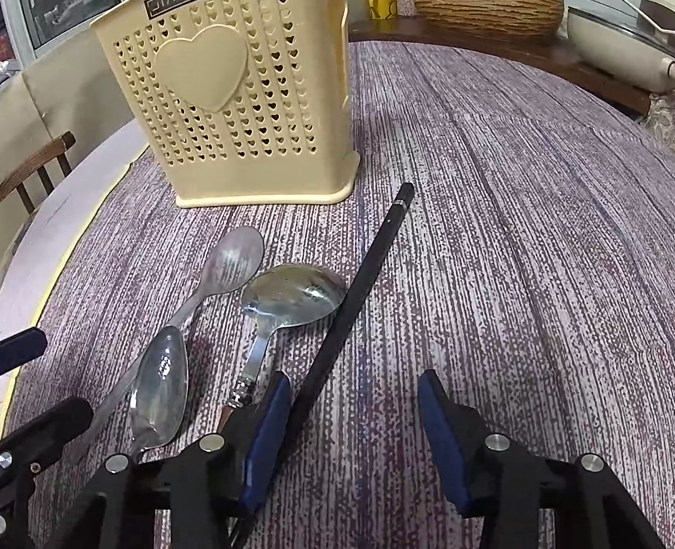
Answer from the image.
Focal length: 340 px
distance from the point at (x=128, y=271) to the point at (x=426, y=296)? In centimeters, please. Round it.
approximately 19cm
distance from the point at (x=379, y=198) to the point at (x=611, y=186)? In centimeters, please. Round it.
approximately 19cm
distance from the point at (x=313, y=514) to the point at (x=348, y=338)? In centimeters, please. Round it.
approximately 7cm
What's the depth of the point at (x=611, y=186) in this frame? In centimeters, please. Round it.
approximately 19cm
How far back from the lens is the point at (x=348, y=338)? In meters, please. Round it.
approximately 0.14m
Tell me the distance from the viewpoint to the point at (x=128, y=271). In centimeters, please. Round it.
approximately 19cm
